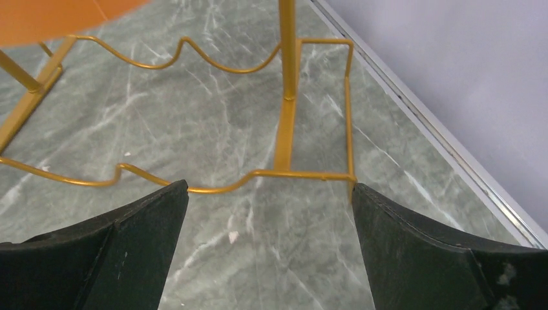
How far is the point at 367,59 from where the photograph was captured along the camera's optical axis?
1.124ft

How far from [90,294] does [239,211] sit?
0.158 metres

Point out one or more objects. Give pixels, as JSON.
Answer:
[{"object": "gold wire rack", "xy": [285, 173]}]

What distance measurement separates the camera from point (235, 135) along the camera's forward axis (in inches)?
10.73

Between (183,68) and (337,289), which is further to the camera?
(183,68)

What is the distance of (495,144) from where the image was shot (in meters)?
0.259

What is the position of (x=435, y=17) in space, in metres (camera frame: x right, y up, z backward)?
(0.153, 0.134, -0.273)

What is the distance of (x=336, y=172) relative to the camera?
24.6 centimetres

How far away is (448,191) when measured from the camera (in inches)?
9.15

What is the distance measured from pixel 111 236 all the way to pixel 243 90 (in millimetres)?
241

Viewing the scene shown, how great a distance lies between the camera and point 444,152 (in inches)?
9.99

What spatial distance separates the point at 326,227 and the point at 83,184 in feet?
0.699

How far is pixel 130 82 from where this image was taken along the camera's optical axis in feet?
1.048

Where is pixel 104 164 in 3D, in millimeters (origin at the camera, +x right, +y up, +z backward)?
(-164, -10, -261)

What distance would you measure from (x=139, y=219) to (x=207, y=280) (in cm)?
12.4

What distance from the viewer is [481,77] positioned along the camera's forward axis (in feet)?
0.819
